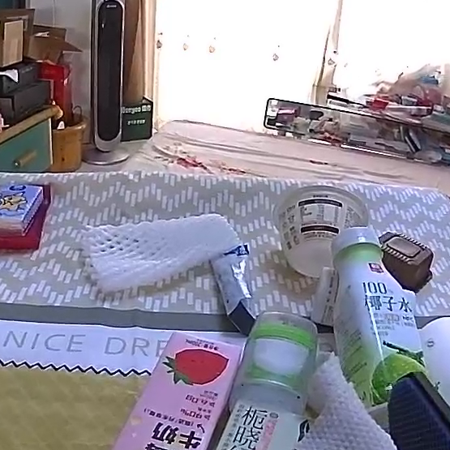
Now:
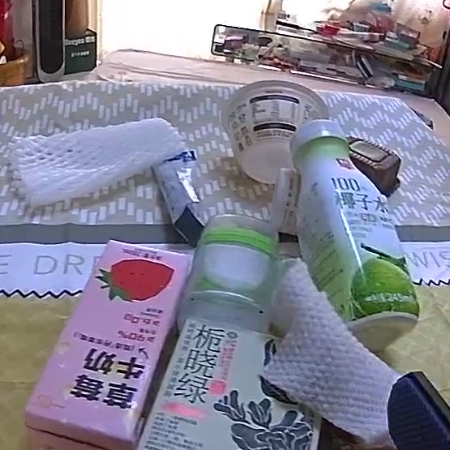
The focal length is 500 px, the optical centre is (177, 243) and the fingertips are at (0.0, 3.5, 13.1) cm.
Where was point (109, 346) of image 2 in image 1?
[173, 421]
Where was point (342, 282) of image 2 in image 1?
[366, 374]
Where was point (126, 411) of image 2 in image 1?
out of view
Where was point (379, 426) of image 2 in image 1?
out of view
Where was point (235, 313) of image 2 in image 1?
[277, 397]
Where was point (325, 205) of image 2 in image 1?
[356, 306]
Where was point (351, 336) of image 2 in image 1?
[371, 419]
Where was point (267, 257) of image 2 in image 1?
[306, 349]
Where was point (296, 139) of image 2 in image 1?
[336, 242]
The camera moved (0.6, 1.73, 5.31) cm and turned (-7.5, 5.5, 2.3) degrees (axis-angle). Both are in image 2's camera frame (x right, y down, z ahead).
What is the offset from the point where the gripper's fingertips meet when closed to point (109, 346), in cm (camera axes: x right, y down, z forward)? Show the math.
Match in image 1: (173, 421)
Lens distortion: too large to triangulate
Depth ~ 22.2 cm
Right of the camera ~ -3.1 cm
Down from the camera ~ 4.7 cm
Offset = (right, down, depth) - fingertips = (-3.1, 4.7, 22.2) - (0.0, 3.5, 13.1) = (-3.1, 1.2, 9.1) cm
Between the fingers? no
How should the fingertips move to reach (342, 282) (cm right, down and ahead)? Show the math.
Match in image 1: (366, 374)
Lens distortion: too large to triangulate
Depth ~ 25.2 cm
Right of the camera ~ 8.7 cm
Down from the camera ~ 2.0 cm
Offset = (right, down, depth) - fingertips = (8.7, 2.0, 25.2) - (0.0, 3.5, 13.1) = (8.7, -1.5, 12.1) cm
Between the fingers? no
